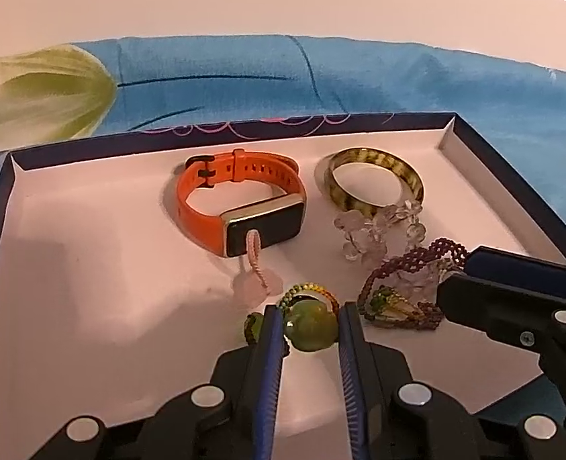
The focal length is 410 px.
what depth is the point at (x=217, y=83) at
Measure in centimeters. about 29.1 cm
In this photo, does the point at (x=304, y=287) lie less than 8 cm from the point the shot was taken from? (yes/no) no
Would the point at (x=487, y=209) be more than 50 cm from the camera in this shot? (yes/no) no
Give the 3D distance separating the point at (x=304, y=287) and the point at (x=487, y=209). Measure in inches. about 7.2 in
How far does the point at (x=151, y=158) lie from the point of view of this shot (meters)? about 0.221 m
